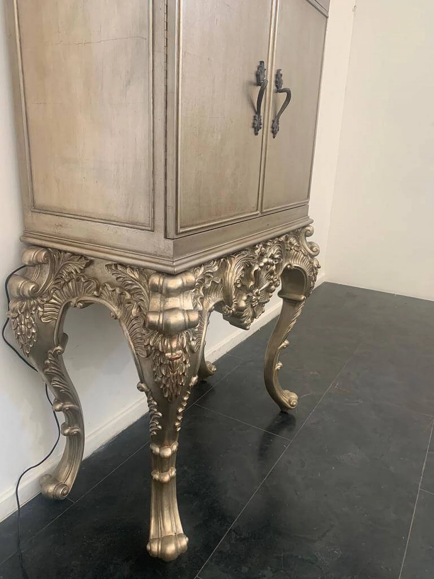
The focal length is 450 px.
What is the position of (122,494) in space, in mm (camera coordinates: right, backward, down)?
(-278, -1335, 605)

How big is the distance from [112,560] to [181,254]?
0.80 metres

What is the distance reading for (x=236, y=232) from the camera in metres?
1.09

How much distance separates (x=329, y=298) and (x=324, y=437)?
5.69 ft

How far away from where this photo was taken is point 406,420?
1792 mm

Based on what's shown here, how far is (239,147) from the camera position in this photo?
1.03 metres

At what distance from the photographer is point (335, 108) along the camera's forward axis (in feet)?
10.6

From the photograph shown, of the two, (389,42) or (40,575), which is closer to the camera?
(40,575)

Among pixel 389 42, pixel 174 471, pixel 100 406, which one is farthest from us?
pixel 389 42

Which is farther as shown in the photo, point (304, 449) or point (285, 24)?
point (304, 449)

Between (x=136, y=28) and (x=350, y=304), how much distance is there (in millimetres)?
2654

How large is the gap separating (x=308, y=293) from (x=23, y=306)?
0.96 m

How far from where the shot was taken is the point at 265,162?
116cm

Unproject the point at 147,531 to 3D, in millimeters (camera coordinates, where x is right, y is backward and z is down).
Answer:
(-186, -1213, 649)

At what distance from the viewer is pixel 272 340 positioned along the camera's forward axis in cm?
168

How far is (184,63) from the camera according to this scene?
31.6 inches

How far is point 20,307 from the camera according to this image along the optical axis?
1.10 meters

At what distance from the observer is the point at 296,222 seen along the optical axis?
1432 millimetres

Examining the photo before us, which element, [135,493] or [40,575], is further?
[135,493]

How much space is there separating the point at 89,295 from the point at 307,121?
85cm

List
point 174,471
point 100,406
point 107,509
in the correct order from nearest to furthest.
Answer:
1. point 174,471
2. point 107,509
3. point 100,406

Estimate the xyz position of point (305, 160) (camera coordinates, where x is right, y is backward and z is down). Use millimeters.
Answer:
(279, -1426, -407)

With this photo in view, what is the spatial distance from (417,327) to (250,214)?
81.0 inches
